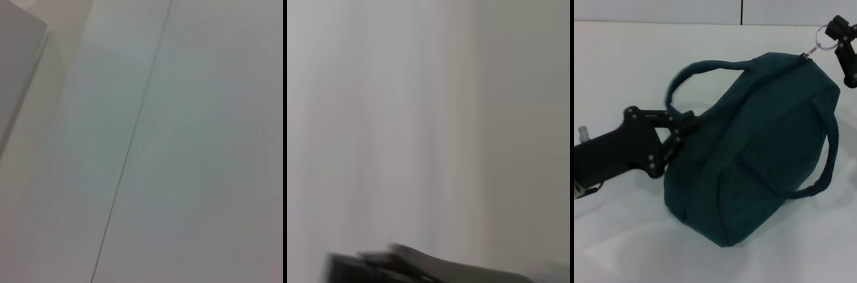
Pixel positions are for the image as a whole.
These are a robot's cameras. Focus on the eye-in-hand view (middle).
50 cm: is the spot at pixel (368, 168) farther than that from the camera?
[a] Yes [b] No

a

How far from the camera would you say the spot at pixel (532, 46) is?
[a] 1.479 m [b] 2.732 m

a

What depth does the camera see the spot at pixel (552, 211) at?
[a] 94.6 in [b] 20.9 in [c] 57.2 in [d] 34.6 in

c

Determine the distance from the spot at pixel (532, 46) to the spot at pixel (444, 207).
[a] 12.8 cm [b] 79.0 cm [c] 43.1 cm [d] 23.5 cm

c

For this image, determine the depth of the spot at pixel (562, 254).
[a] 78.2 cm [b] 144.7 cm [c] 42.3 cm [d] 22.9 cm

b

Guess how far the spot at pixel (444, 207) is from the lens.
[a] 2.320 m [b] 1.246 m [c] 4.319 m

b

